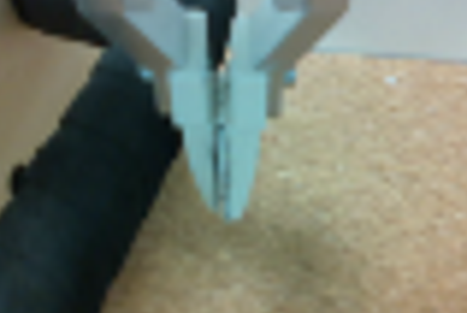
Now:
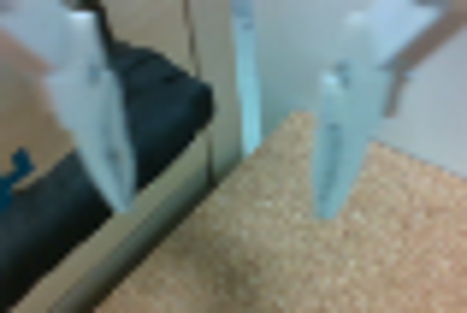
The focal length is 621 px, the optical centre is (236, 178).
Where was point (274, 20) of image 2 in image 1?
out of view
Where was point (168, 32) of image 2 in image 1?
out of view
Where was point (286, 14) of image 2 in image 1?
out of view
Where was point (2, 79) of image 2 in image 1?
out of view
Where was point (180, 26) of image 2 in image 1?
out of view
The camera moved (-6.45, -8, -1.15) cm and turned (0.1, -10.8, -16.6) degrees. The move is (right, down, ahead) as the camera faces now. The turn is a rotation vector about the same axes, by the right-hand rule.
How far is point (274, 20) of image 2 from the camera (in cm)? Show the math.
Match in image 1: out of view, so can't triangulate
Depth ≈ 46.5 cm
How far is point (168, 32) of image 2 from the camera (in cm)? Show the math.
Match in image 1: out of view, so can't triangulate
Depth ≈ 37.0 cm
